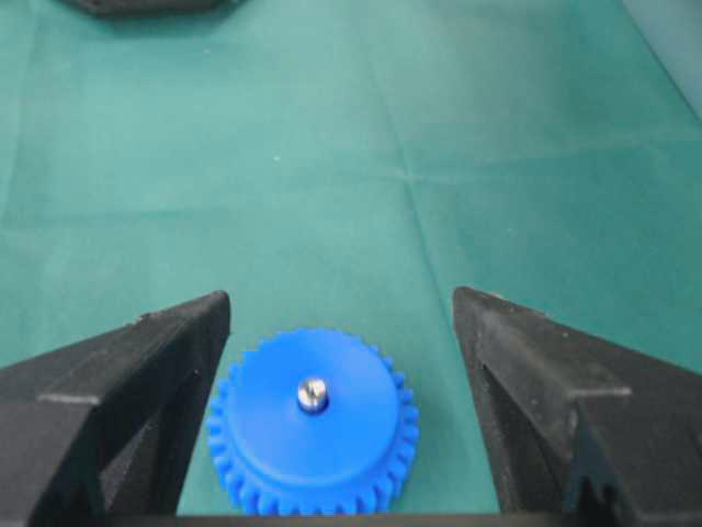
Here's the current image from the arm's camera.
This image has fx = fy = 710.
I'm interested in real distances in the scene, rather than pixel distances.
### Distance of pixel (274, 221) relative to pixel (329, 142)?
0.069 m

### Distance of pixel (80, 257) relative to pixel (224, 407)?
0.133 m

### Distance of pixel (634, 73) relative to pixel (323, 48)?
0.211 m

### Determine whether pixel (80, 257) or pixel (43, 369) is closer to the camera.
pixel (43, 369)

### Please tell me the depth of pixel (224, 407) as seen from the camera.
0.304 m

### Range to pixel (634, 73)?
0.480 m

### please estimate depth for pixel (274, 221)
0.396 m

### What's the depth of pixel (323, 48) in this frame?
0.484 m

